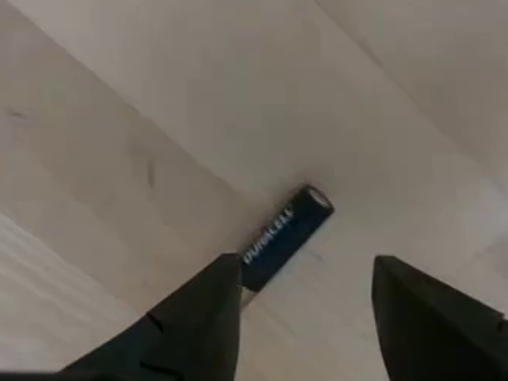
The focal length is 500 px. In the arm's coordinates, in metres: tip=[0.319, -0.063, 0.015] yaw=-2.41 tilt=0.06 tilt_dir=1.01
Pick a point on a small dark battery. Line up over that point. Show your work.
Small dark battery: pixel (284, 232)
Where the gripper would land: (309, 229)
Gap right in the image ≈ -0.006 m
Gap up in the image ≈ -0.001 m
Image right, in the arm's axes = (cos(yaw), sin(yaw)) = (cos(-2.41), sin(-2.41)) = (-0.744, -0.668)
Image up, in the arm's axes = (-sin(yaw), cos(yaw)) = (0.668, -0.744)
Move = gap right × image right + gap up × image up = -0.006 × (-0.744, -0.668) + (-0.001) × (0.668, -0.744) = (0.004, 0.005) m
Goal = tip + move = (0.319, -0.063) + (0.004, 0.005) = (0.323, -0.058) m
Length of the move = √(0.004² + 0.005²) = 0.006 m
Lined up before moving (within 0.02 m)? 0.006 < 0.02, so yes
